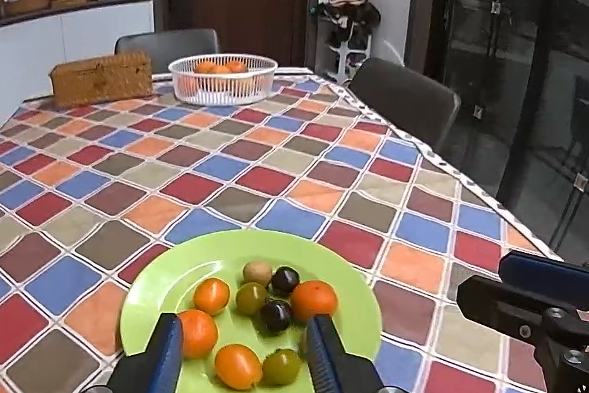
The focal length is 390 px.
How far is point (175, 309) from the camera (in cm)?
33.0
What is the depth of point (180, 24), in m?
2.114
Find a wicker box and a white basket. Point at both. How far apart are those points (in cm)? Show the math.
Wicker box: at (110, 76), depth ≈ 84.6 cm
White basket: at (254, 85), depth ≈ 84.1 cm
Offset in the image plane ≈ 34.7 cm
Depth offset = 84.6 - 84.1 = 0.5 cm
Distance = √(offset in the image plane² + depth offset²) = √(34.7² + 0.5²) = 34.7 cm
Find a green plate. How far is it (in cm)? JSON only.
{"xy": [166, 287], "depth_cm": 34.5}
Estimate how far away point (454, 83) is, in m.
1.632
